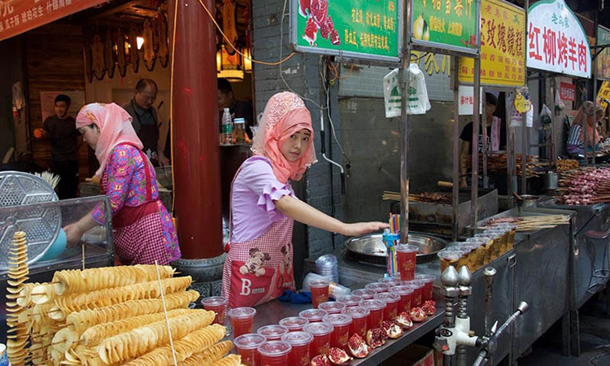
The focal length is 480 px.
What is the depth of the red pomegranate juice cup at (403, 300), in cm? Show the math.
Edge pixels: (401, 285), (401, 312)
Real size ~ 13.2 cm
Size in pixels = 312 - 285 = 27 px
Distance from the camera = focal length * real size / size in pixels = 480 * 13.2 / 27 = 234.7 cm
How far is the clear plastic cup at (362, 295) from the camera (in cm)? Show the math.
Edge pixels: (352, 293), (376, 293)
Real size ~ 11.8 cm
Size in pixels = 376 - 352 = 24 px
Distance from the camera = focal length * real size / size in pixels = 480 * 11.8 / 24 = 236.0 cm
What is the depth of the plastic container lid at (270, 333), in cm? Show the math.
Edge pixels: (257, 333), (288, 331)
Real size ~ 12.2 cm
Size in pixels = sqrt((288 - 257)**2 + (333 - 331)**2) = 31 px
Distance from the camera = focal length * real size / size in pixels = 480 * 12.2 / 31 = 188.9 cm
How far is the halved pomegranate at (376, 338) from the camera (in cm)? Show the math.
Edge pixels: (366, 338), (387, 338)
Real size ~ 9.1 cm
Size in pixels = 387 - 366 = 21 px
Distance from the camera = focal length * real size / size in pixels = 480 * 9.1 / 21 = 208.0 cm
